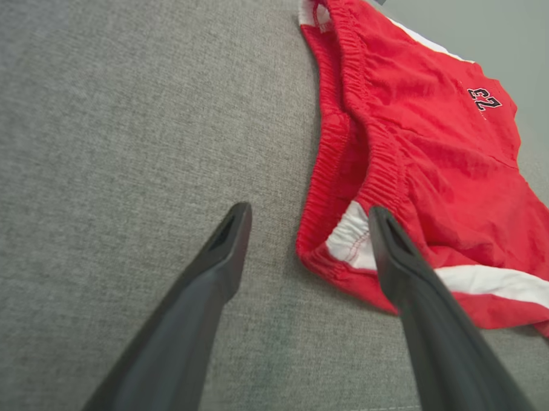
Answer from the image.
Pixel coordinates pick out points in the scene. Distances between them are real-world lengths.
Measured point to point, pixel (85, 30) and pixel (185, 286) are 0.13 meters apart.
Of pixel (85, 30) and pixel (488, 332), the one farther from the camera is pixel (488, 332).
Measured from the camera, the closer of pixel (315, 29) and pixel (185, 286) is pixel (185, 286).
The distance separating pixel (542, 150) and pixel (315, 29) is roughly 0.44 meters.
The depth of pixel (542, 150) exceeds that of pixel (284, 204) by 0.27 meters.
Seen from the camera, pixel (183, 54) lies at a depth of 0.15 meters.
